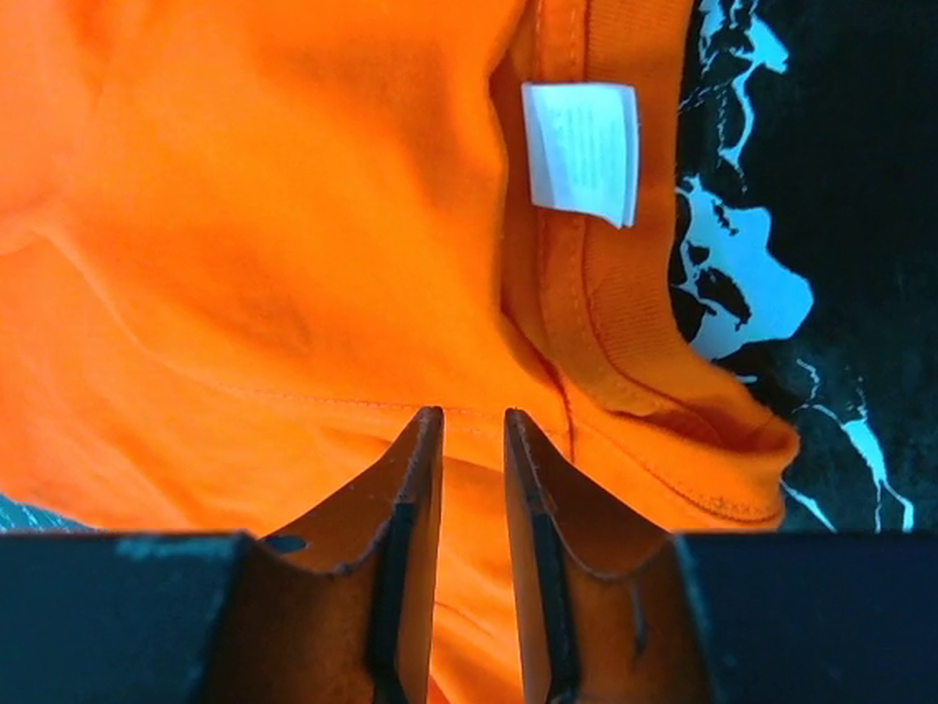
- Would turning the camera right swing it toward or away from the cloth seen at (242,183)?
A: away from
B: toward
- A: away from
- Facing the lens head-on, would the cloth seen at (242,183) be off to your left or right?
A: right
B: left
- A: right
